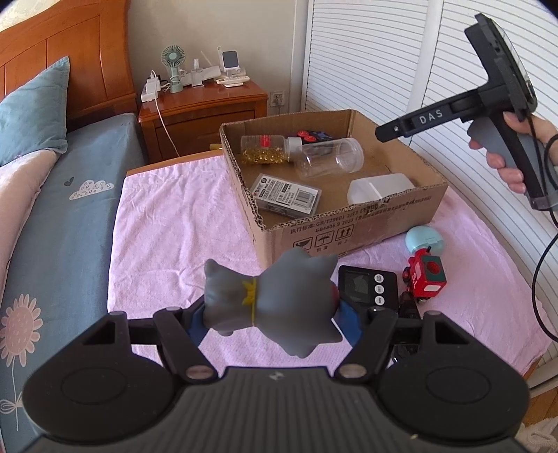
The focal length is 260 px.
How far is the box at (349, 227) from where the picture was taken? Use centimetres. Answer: Approx. 25.9 cm.
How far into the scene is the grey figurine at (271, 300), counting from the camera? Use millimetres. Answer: Approx. 123 mm.
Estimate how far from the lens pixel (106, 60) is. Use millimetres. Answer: Approx. 666 mm.
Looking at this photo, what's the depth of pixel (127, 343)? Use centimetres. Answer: Approx. 6.8 cm.
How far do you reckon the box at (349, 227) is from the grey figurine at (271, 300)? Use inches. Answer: Approx. 6.3 in.
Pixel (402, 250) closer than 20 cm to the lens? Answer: No.
